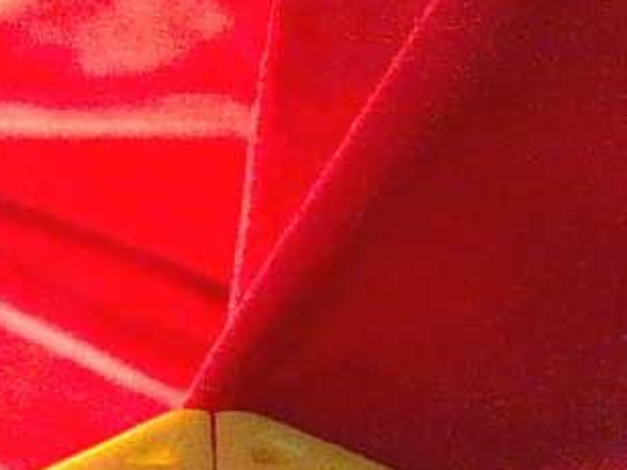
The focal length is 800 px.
farther from camera: the spot at pixel (233, 131) or the spot at pixel (401, 7)? The spot at pixel (233, 131).
How much distance lies between the spot at pixel (401, 7) and the spot at pixel (233, 131), point to point, in centimeters? 5.3 cm.
how far away is the spot at pixel (15, 297) from the camera in this shot
In centimeters, please. 22.0 cm.
